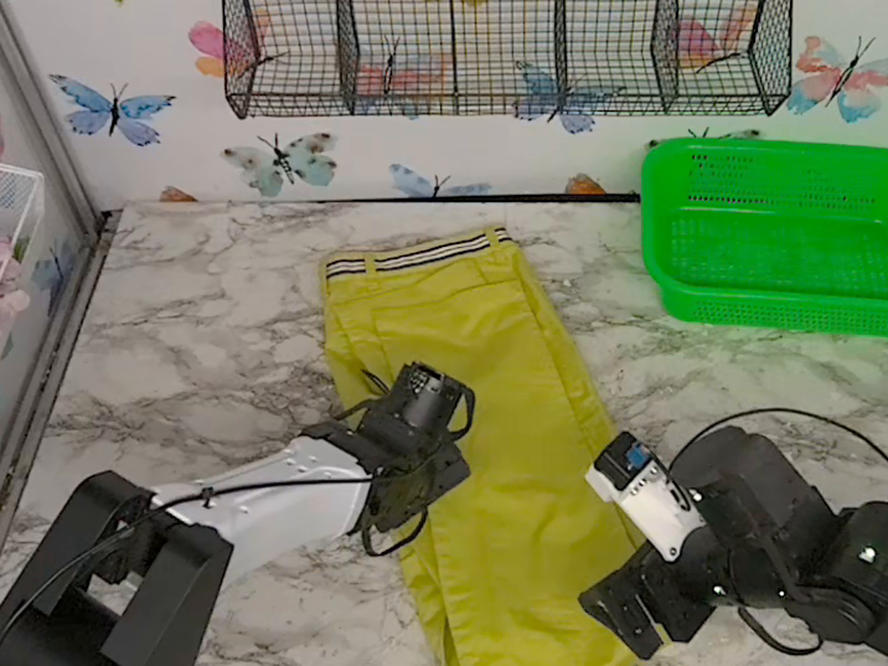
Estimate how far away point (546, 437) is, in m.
1.013
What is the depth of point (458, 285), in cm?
112.7
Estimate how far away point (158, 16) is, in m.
1.031
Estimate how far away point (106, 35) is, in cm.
105.2
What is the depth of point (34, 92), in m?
1.084
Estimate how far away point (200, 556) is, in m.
0.480
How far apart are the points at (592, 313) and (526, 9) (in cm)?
36.7
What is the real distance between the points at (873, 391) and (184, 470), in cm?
77.1
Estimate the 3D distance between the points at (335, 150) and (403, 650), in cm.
63.0
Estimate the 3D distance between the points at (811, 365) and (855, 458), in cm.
12.4
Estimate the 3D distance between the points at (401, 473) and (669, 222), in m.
0.643
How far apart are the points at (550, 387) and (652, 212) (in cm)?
25.1
